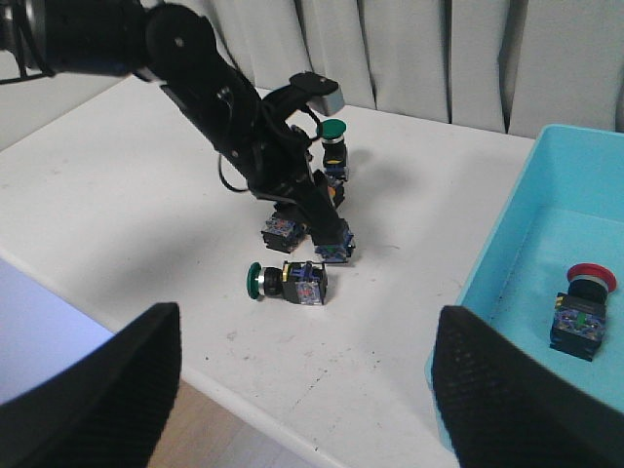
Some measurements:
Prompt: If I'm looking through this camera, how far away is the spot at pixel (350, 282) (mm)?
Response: 501 mm

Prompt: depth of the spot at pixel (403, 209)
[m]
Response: 0.57 m

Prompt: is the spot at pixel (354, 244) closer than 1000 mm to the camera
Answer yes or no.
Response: Yes

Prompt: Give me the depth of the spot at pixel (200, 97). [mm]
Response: 368 mm

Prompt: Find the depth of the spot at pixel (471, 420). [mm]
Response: 96 mm

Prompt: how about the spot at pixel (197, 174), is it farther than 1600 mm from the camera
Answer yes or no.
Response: No

